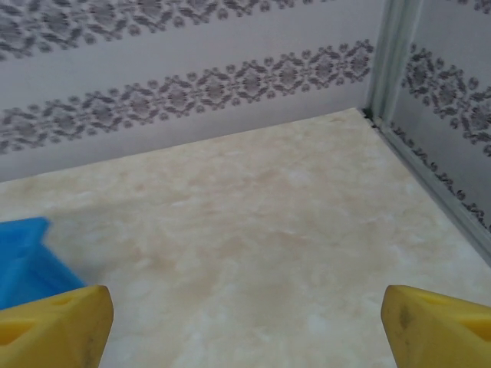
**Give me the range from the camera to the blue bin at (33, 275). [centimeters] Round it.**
about 24 cm

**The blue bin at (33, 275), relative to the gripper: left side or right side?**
left

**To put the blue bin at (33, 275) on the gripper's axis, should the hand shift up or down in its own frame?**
down

